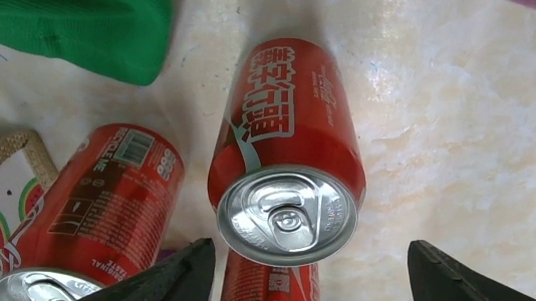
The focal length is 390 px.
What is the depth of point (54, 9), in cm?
16.5
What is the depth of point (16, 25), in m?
0.199
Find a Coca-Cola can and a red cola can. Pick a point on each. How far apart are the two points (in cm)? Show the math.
Coca-Cola can: at (92, 233), depth ~ 17.8 cm
Red cola can: at (286, 180), depth ~ 13.9 cm
Offset in the image plane ~ 9.5 cm
Depth offset = 17.8 - 13.9 = 3.9 cm
Distance = sqrt(offset in the image plane**2 + depth offset**2) = sqrt(9.5**2 + 3.9**2) = 10.3 cm
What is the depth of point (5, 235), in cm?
23.9
